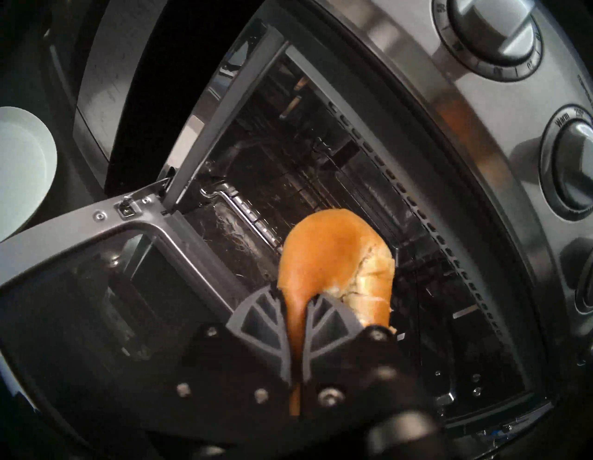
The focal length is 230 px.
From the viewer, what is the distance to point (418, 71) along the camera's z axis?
8.2 centimetres

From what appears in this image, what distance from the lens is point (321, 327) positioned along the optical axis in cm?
8.1

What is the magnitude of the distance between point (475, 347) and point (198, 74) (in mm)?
374

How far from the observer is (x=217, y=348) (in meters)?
0.068

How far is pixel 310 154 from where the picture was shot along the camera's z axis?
0.406m

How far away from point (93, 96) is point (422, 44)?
245 millimetres

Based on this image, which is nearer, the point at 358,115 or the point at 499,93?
the point at 499,93

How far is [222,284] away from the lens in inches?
7.13

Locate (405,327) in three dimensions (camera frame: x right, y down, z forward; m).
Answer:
(0.172, 0.159, 0.326)

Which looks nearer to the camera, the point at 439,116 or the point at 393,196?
the point at 439,116

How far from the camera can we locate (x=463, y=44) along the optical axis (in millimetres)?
67

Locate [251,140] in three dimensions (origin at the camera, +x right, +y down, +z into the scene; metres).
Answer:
(-0.035, -0.070, 0.183)

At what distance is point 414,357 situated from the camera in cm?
26.2

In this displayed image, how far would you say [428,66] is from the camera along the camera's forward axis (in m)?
0.079

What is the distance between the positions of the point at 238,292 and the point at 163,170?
120 millimetres

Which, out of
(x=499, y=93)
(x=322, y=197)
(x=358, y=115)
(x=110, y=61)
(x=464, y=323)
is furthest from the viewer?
(x=322, y=197)

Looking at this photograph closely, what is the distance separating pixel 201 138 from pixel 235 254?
4.91 inches

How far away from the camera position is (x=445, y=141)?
3.57 inches

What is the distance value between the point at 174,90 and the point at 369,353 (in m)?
0.200

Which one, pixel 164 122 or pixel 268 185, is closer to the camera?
pixel 164 122

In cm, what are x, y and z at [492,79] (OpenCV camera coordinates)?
(7.8, -5.6, 6.9)

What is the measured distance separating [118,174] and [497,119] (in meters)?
0.276

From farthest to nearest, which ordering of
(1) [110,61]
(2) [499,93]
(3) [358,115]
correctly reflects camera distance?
(1) [110,61] → (3) [358,115] → (2) [499,93]
